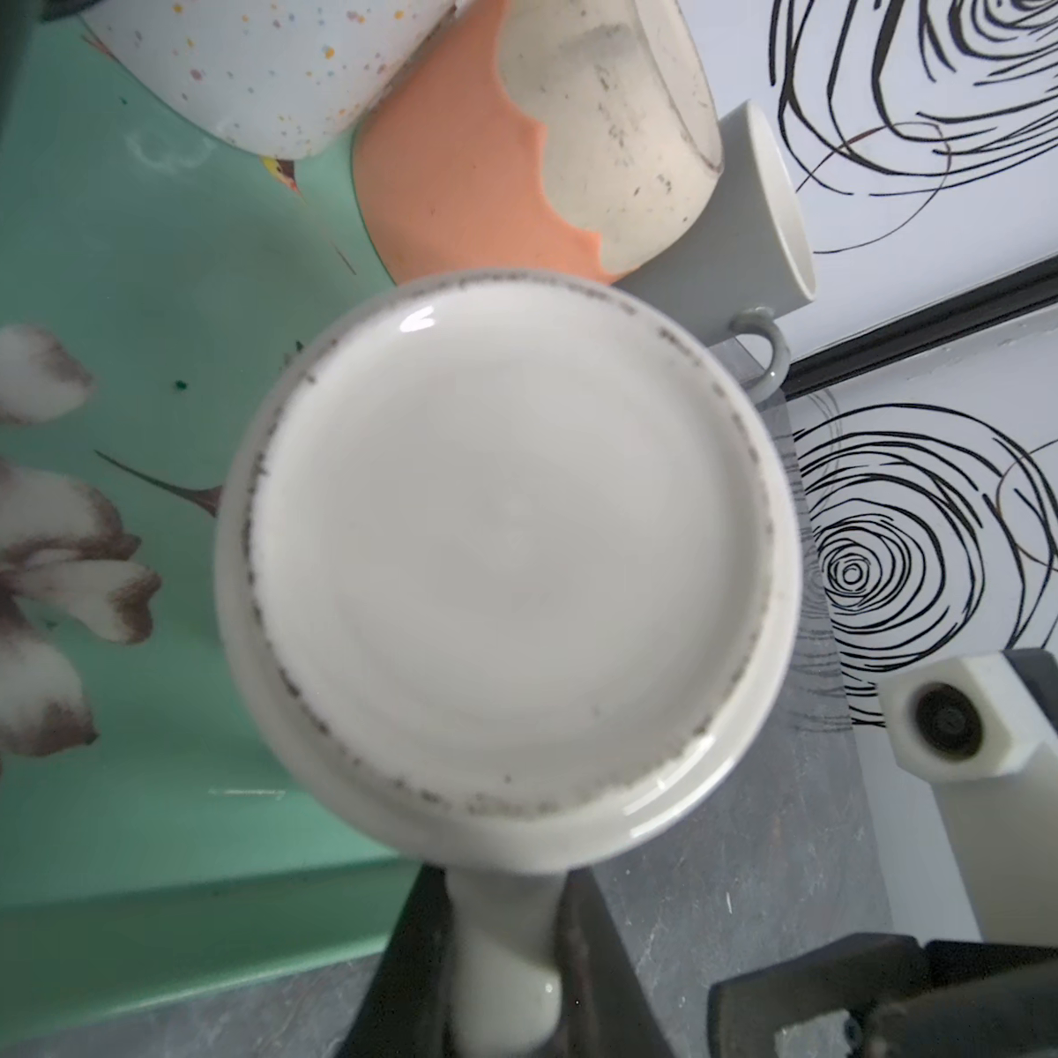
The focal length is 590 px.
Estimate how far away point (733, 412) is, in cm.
7.9
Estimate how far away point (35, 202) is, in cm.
12.1
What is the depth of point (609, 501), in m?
0.079
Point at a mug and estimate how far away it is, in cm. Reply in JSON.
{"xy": [508, 570], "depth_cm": 7.7}
